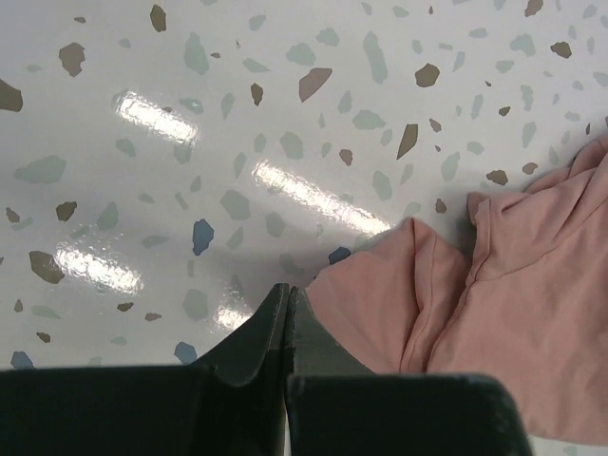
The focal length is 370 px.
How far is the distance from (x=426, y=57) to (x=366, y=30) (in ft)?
0.148

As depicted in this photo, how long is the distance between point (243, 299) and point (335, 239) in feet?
0.230

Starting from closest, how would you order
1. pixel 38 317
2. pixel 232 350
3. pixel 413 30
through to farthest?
1. pixel 232 350
2. pixel 38 317
3. pixel 413 30

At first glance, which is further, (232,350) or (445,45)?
(445,45)

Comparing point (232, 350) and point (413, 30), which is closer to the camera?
point (232, 350)

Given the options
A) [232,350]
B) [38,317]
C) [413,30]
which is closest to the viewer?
[232,350]

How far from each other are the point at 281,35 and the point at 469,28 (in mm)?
132

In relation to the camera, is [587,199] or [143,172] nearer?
[143,172]

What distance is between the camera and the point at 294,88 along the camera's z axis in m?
0.226

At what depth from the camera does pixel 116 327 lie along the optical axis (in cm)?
21.5

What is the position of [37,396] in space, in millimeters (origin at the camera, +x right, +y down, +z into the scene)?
(-23, 14, 31)

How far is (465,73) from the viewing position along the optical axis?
254mm

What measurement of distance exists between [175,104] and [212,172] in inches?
1.68

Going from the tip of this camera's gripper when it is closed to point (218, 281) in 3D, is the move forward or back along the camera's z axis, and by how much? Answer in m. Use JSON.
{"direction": "forward", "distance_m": 0.079}

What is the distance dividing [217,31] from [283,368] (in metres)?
0.202

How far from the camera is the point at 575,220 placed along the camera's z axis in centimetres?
24.5

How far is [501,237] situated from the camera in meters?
0.234

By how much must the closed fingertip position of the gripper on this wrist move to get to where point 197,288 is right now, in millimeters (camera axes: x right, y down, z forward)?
(-60, 10, 76)

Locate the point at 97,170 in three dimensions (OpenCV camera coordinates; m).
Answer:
(-0.118, -0.033, 0.203)

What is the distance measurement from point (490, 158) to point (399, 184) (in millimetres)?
75

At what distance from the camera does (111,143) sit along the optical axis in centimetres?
20.4

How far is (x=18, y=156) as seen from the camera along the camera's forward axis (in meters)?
0.193

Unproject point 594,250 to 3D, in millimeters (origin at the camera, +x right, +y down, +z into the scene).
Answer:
(190, 13, 245)

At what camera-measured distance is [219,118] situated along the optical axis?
0.217m

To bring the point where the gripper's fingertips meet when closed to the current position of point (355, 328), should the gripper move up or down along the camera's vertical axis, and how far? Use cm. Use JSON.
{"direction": "down", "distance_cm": 3.9}

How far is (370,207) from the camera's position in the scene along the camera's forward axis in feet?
0.812

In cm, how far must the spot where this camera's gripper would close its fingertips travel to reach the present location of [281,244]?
8.8
